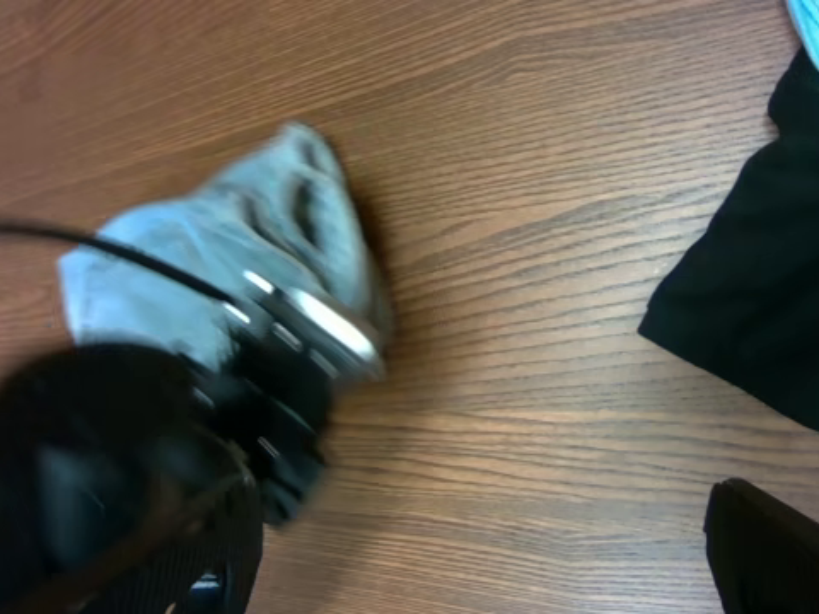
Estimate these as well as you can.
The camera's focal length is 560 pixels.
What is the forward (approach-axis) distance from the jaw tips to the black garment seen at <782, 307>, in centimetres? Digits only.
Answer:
17.3
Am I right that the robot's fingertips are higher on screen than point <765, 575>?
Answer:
yes
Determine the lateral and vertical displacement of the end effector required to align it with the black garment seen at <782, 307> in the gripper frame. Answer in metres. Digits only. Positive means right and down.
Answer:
0.145, 0.042
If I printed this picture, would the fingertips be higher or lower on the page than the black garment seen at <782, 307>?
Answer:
lower
